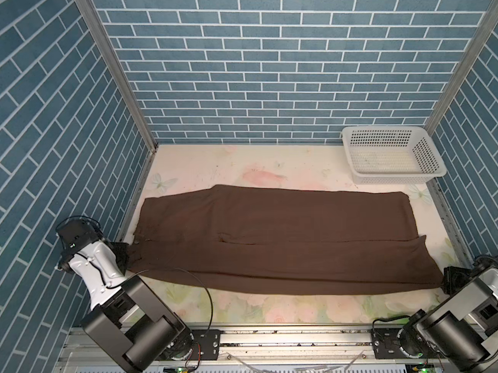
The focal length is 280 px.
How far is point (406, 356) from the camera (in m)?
0.735
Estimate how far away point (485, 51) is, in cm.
90.1
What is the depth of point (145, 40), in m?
0.915
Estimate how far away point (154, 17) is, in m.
0.862
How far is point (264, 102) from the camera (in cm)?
110.7
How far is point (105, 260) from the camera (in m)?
0.503
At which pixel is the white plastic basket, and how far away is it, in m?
(376, 154), 1.200 m
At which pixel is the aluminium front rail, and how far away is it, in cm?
(71, 346), 75.7 cm
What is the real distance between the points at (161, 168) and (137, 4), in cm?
58.7
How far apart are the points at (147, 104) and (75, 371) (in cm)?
86.6
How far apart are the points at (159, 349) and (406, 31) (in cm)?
103.9
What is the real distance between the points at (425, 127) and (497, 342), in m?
0.942
